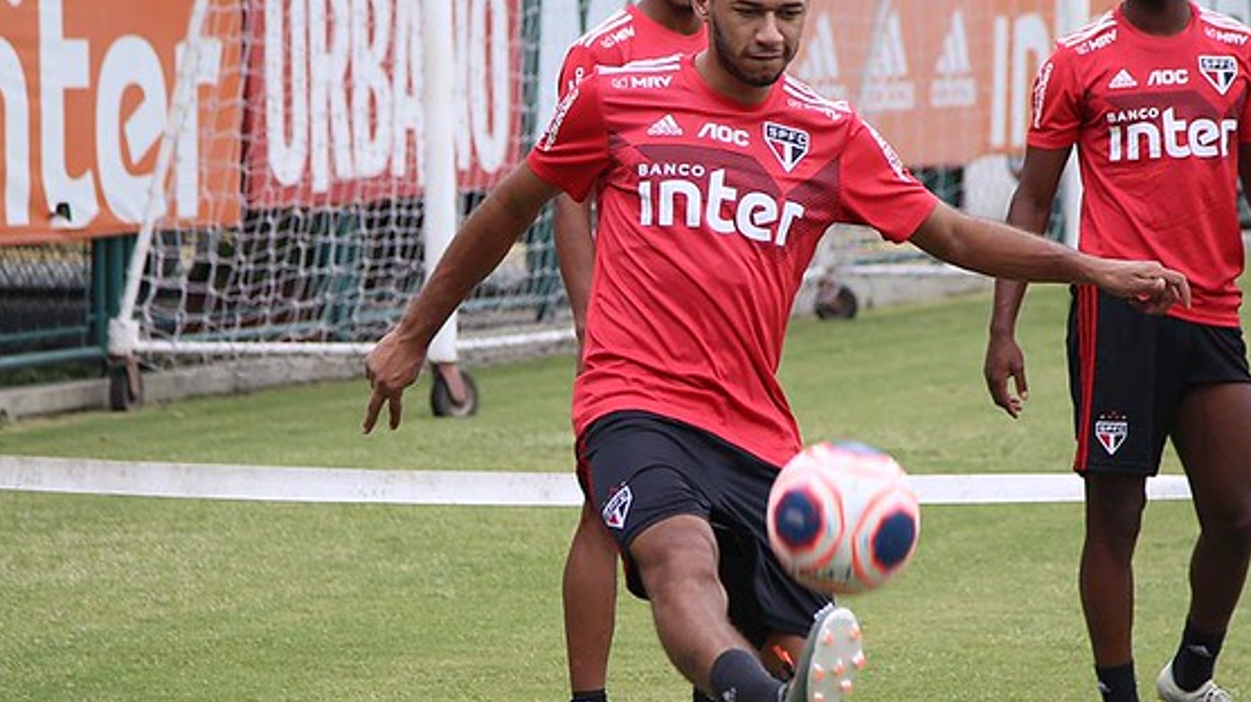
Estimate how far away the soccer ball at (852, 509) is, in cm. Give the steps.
Opposite edges: (843, 440), (843, 595)
Real size ≈ 26.0 cm
Size in pixels = 595 − 440 = 155 px
Focal length ≈ 4930 px
Distance = focal length × real size ÷ size in pixels = 4930 × 26.0 ÷ 155 = 827.0 cm
